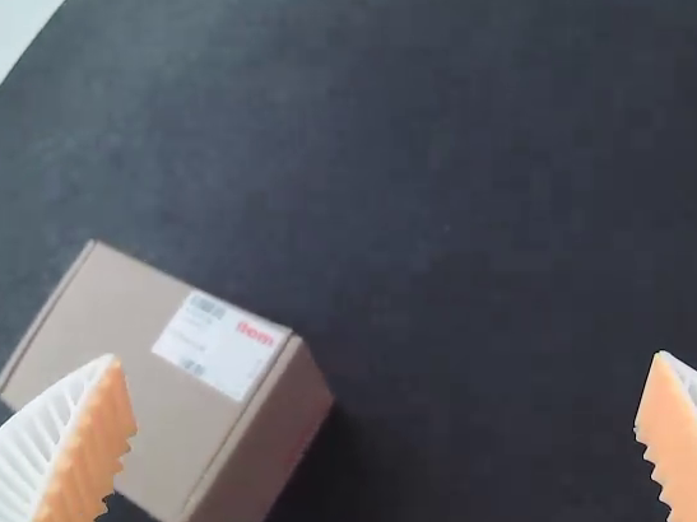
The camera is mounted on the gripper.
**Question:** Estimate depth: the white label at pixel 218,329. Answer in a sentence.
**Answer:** The camera is 38.3 centimetres from the white label at pixel 218,329.

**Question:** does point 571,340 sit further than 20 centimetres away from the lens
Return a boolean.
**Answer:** True

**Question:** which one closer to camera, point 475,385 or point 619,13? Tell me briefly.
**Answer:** Point 475,385.

